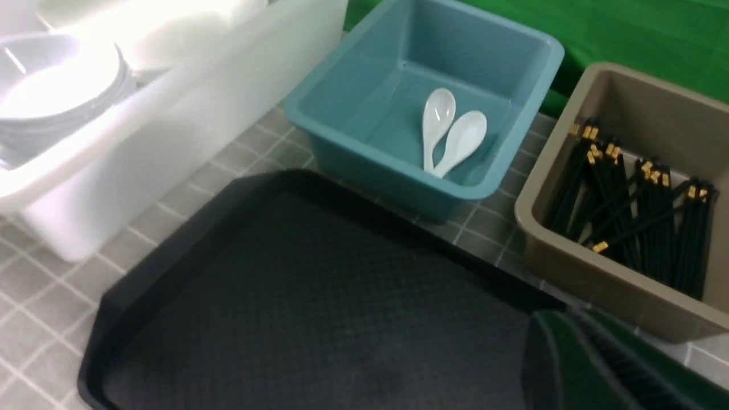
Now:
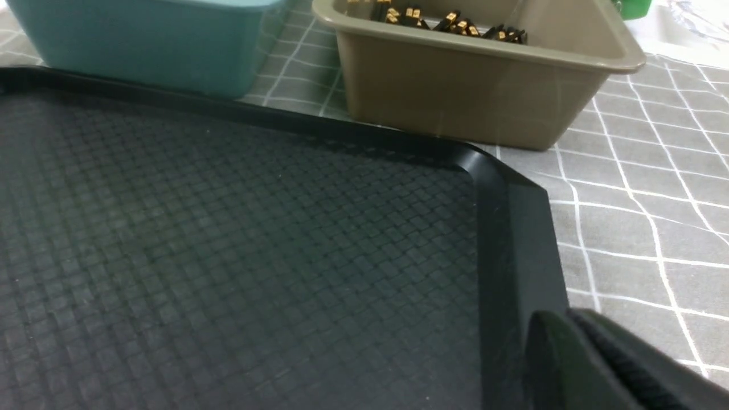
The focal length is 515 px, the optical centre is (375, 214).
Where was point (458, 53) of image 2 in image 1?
[619, 278]
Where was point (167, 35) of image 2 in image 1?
[405, 184]
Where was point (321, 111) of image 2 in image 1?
[500, 256]
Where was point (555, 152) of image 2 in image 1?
[686, 348]
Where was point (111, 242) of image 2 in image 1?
[342, 346]
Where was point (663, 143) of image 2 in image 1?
out of view
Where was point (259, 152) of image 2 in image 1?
[446, 287]
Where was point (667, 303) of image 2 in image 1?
out of view
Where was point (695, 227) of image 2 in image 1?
out of view
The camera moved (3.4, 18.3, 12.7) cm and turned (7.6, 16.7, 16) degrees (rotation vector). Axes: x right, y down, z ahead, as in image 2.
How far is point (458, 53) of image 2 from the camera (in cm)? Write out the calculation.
Match in image 1: (619, 278)
Lens distortion: small
With the camera's turn undone = (619, 278) rotated by (-7.6, -16.7, -16) degrees = (474, 294)
Disparity in y = 294 - 53 = 241 px
Pixels from centre = 294 - 214 = 80 px
Depth = (focal length * move down - pixels from centre * move ahead) / disparity = (515 * 18.3 - 80 * 12.7) / 241 = (9424.5 - 1016) / 241 = 8408.5 / 241 = 34.9 cm
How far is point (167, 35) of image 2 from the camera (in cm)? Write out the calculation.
Match in image 1: (405, 184)
Lens distortion: small
With the camera's turn undone = (405, 184) rotated by (-7.6, -16.7, -16) degrees = (254, 266)
Disparity in y = 266 - 35 = 231 px
Pixels from centre = 266 - 214 = 52 px
Depth = (focal length * move down - pixels from centre * move ahead) / disparity = (515 * 18.3 - 52 * 12.7) / 231 = (9424.5 - 660.4) / 231 = 8764.1 / 231 = 37.9 cm
